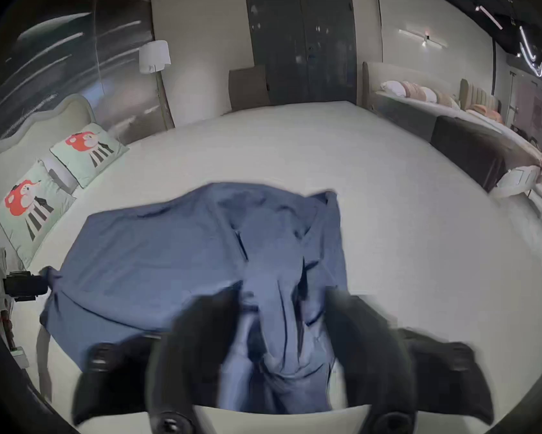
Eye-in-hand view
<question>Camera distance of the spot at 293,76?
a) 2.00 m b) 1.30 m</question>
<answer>a)</answer>
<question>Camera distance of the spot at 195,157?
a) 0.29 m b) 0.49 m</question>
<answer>b)</answer>
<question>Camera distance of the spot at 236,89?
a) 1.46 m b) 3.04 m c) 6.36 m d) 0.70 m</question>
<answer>a)</answer>
